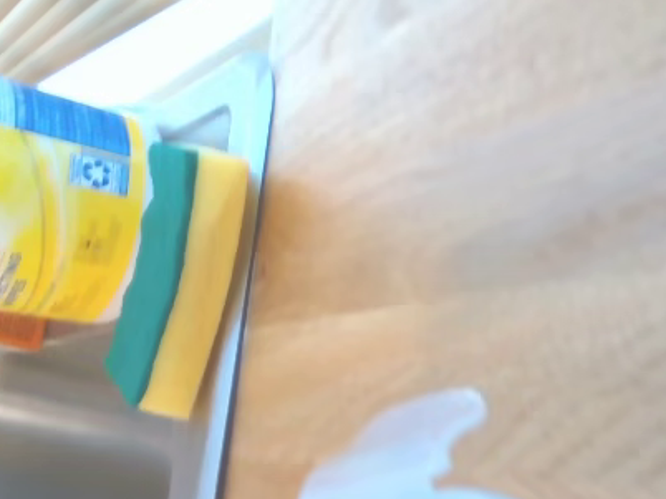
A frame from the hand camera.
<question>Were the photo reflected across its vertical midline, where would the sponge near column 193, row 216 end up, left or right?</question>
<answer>Right.</answer>
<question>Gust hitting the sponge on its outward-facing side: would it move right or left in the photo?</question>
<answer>Right.</answer>
